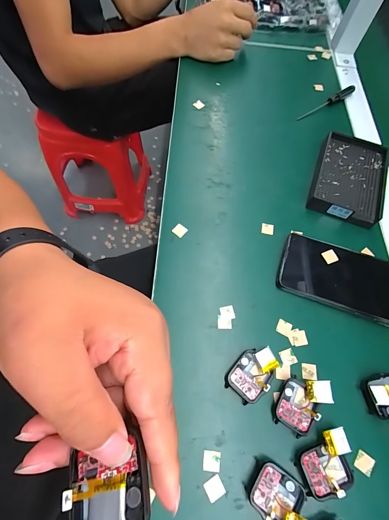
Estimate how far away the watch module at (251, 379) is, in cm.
26.6
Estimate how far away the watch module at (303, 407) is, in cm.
25.6
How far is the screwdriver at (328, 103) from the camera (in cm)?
44.9
